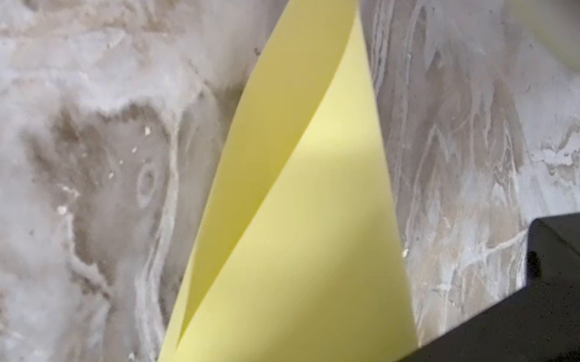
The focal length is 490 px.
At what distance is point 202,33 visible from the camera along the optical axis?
121 mm

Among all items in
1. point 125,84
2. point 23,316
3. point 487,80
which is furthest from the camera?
point 487,80

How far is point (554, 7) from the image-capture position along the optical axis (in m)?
0.083

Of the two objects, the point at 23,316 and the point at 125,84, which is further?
the point at 125,84

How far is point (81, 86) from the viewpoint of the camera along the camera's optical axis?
9.2 centimetres

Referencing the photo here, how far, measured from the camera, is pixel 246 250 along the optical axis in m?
0.116

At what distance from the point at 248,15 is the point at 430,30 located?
105 millimetres

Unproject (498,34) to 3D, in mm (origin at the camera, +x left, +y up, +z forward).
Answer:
(-87, 60, 279)

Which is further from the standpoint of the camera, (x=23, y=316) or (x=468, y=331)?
(x=468, y=331)

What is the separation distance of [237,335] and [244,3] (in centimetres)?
7.8

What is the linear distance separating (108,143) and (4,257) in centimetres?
3.1

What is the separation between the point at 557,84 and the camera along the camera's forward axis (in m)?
0.346

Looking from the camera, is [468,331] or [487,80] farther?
[487,80]

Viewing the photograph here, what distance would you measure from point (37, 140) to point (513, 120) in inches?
9.83

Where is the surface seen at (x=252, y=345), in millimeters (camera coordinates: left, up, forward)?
(9, -36, 114)

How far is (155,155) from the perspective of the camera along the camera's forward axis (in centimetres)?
10.5

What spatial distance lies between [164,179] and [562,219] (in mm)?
88

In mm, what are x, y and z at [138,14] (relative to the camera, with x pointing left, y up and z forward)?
(32, 34, 106)

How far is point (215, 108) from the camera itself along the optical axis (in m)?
0.122

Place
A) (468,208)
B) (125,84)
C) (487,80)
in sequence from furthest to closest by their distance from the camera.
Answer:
1. (487,80)
2. (468,208)
3. (125,84)

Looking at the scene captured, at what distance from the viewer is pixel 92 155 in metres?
0.092

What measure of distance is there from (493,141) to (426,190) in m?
0.069

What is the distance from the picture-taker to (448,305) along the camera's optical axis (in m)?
0.217
